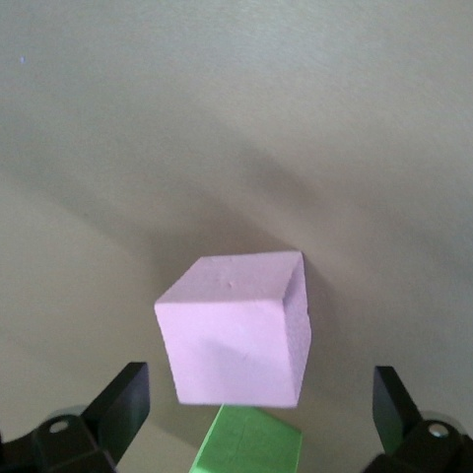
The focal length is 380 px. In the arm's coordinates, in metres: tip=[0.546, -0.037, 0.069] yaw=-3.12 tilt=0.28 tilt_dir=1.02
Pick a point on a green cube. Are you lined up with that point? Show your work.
Green cube: pixel (248, 443)
Spot straight below the gripper: (269, 361)
Offset right in the image: about -0.023 m
Offset up in the image: about -0.088 m
Image right, in the arm's axes = (cos(yaw), sin(yaw)) = (cos(-3.12), sin(-3.12)) = (-1.000, -0.022)
Image up, in the arm's axes = (-sin(yaw), cos(yaw)) = (0.022, -1.000)
Move = offset right * image right + offset up * image up = -0.023 * (-1.000, -0.022) + (-0.088) * (0.022, -1.000) = (0.021, 0.089) m
Goal = tip + move = (0.546, -0.037) + (0.021, 0.089) = (0.567, 0.052) m
Distance to move = sqrt(0.021^2 + 0.089^2) = 0.091 m
Lined up (within 0.02 m)? 0.091 >= 0.02, so no
